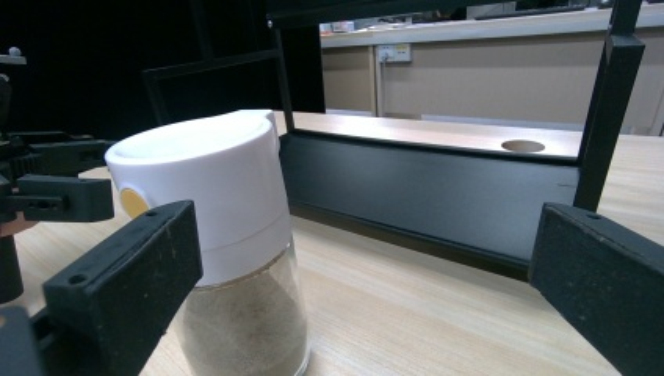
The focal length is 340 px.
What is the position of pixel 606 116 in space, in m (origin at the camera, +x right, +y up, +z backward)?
(0.108, 0.028, -0.133)

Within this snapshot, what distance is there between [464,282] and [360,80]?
1795mm

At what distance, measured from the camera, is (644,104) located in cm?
129.5

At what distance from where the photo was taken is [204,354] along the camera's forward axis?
0.121 metres

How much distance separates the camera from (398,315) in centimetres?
20.0

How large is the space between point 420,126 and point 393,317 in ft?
1.359

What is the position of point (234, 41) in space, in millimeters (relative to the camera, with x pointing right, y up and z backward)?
(-396, 596, -1381)

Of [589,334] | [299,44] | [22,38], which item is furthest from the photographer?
[299,44]

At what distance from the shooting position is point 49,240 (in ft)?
1.081

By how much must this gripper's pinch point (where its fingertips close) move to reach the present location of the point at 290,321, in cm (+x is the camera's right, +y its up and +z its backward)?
(-2.5, -4.5, -1.8)

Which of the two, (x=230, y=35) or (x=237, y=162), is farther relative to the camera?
(x=230, y=35)

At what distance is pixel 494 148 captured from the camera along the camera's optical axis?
16.70 inches

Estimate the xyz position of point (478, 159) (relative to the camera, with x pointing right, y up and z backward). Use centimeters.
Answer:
(15.2, 3.0, -35.1)

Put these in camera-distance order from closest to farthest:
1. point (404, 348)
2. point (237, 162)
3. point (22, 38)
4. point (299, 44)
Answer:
point (237, 162) < point (404, 348) < point (22, 38) < point (299, 44)

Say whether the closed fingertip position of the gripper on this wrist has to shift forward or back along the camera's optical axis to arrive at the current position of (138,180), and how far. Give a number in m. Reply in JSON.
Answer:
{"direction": "back", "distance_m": 0.026}

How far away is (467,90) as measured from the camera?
64.13 inches

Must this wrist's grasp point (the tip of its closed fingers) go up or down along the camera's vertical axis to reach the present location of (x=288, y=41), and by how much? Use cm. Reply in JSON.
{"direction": "up", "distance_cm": 56.3}

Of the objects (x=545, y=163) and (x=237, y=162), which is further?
(x=545, y=163)

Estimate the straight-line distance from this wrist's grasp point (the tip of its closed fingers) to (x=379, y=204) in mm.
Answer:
186

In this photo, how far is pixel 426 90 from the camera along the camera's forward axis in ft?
5.697

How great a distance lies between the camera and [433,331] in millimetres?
188

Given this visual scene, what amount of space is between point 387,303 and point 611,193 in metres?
0.239

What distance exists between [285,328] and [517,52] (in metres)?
1.677

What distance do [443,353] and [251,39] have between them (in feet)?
4.731

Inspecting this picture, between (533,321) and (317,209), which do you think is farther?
(317,209)

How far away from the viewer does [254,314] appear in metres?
0.116

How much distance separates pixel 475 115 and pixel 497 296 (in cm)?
163.3
